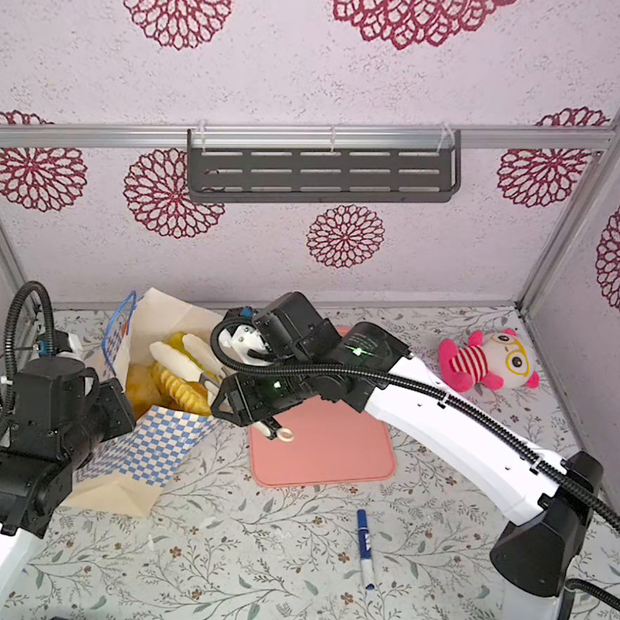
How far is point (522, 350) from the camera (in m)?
1.05
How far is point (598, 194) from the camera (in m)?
1.02
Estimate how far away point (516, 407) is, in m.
1.06
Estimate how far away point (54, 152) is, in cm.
98.7
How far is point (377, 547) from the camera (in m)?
0.88
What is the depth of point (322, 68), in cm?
87.6
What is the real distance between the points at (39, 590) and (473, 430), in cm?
71.8
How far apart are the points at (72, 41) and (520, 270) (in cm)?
102.3
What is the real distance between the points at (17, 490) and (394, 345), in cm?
38.0
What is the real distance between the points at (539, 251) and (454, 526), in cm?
66.3
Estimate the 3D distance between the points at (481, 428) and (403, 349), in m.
0.10
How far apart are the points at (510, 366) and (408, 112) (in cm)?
52.3
